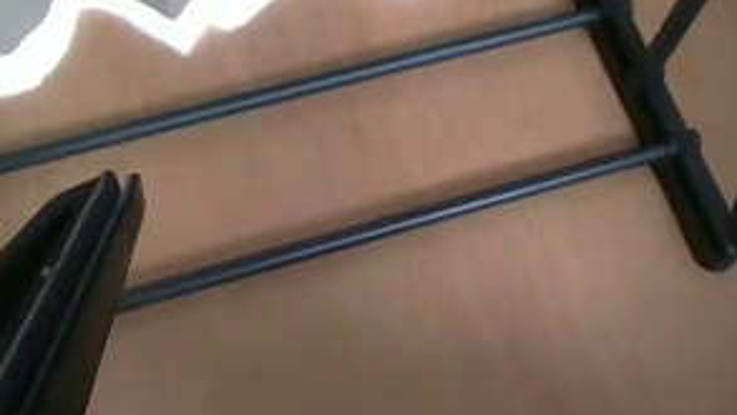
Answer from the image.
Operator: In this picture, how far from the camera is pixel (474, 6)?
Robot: 89.1 centimetres.
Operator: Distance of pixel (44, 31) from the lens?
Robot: 85.4 centimetres.
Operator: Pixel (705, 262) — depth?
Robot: 76.9 centimetres.
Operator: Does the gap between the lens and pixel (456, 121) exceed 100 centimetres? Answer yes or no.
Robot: No.
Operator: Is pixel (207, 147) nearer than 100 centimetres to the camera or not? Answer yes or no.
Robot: Yes.
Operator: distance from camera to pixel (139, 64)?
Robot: 85.0 centimetres.
